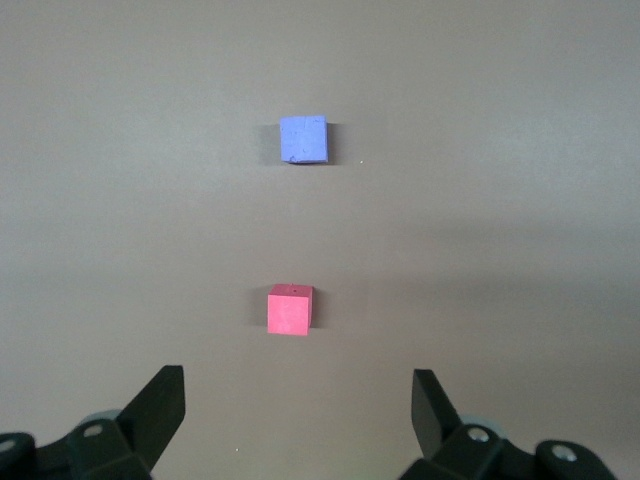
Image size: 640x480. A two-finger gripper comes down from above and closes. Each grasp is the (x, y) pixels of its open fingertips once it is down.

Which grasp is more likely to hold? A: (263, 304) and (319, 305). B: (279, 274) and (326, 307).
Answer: A

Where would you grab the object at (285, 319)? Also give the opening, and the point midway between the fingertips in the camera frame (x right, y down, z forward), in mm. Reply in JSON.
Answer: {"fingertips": [[265, 306], [317, 309]], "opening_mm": 79, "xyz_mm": [-49, 98, 596]}

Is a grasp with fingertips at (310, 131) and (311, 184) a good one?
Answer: No

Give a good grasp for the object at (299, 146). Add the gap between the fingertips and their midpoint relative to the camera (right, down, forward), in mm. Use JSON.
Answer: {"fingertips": [[277, 142], [334, 140]], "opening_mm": 82, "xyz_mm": [-24, -147, 553]}

